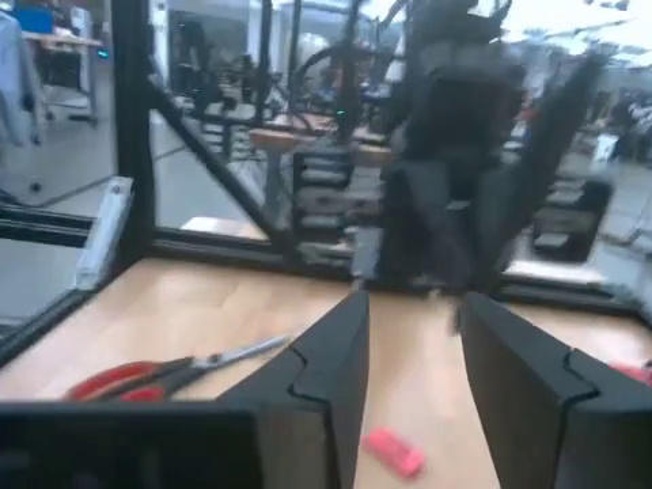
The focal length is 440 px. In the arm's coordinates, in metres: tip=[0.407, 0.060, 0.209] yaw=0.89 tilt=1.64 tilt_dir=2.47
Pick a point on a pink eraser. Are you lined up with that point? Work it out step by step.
Pink eraser: at (394, 450)
Going straight down, the gripper lands: below the picture
Error right in the picture ≈ 0.031 m
Error up in the picture ≈ 0.184 m
Picture right, in the arm's axes = (cos(yaw), sin(yaw)) = (cos(0.89), sin(0.89)) = (0.629, 0.777)
Picture up, in the arm's axes = (-sin(yaw), cos(yaw)) = (-0.777, 0.629)
Move = error right × picture right + error up × picture up = 0.031 × (0.629, 0.777) + 0.184 × (-0.777, 0.629) = (-0.123, 0.140) m
Goal = tip + move = (0.407, 0.060) + (-0.123, 0.140) = (0.284, 0.200) m
Distance to move = √((-0.123)² + 0.140²) = 0.186 m
Lined up (within 0.02 m)? 0.186 ≥ 0.02, so no
